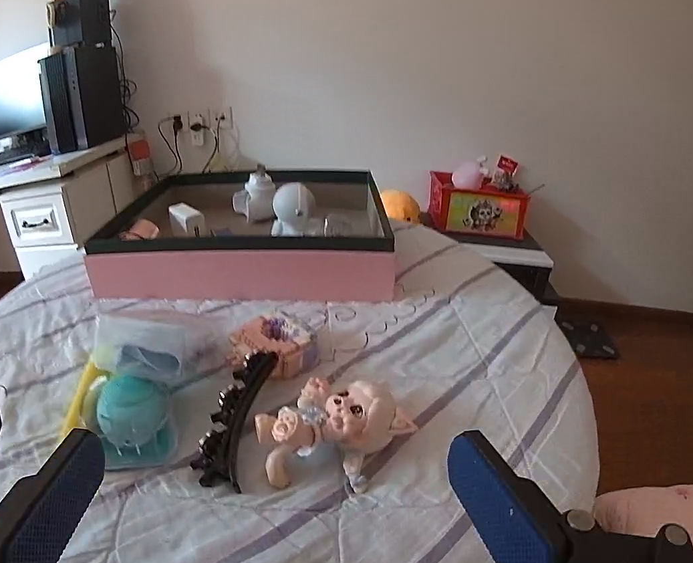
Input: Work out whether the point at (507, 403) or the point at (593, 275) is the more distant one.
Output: the point at (593, 275)
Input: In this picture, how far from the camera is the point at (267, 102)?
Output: 1.38 metres
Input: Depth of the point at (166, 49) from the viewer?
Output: 1.27 metres
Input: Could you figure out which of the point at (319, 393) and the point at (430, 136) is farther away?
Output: the point at (430, 136)
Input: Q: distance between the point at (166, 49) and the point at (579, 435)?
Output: 1.64 metres
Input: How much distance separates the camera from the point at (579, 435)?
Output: 0.22 metres
